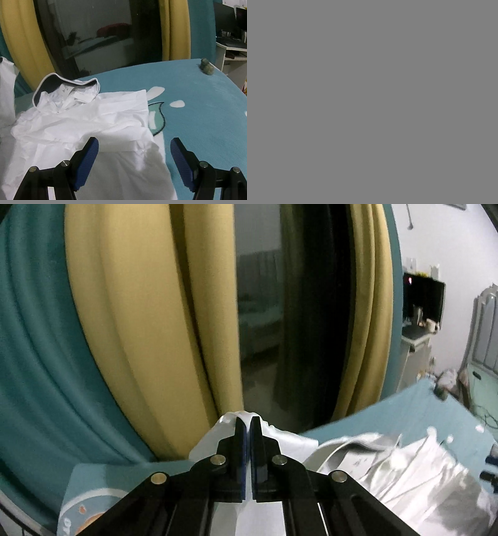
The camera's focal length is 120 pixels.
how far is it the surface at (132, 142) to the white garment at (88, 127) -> roughly 10.6 centimeters
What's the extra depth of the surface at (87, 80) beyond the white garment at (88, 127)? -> roughly 20.3 centimeters
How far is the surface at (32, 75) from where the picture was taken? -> roughly 51.5 centimeters
